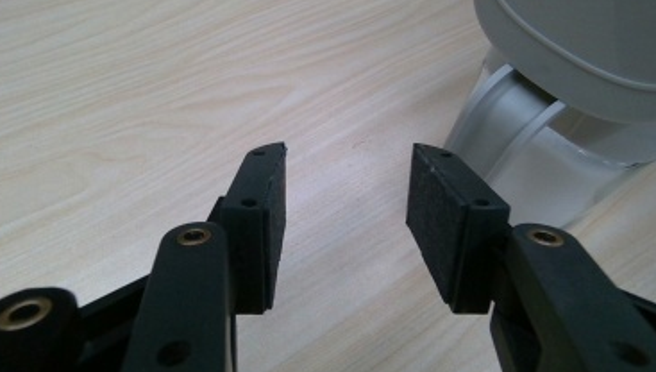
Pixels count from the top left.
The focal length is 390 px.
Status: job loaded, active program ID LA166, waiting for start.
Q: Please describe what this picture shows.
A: Two black gripper jaws are open above a light wood-grain surface, with a smooth, rounded grey object at the upper right.
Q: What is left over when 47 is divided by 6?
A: The remainder is 5.
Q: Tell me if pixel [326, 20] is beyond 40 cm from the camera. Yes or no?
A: no
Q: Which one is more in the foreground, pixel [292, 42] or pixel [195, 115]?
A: pixel [195, 115]
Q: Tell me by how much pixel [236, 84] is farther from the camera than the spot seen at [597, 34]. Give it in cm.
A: That's about 14 cm.
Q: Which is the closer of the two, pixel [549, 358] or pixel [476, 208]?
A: pixel [549, 358]
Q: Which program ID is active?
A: The active program ID is LA166.
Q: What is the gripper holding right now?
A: Nothing, it's empty.
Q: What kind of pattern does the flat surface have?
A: It has a pale wood-grain pattern with fine streaks.
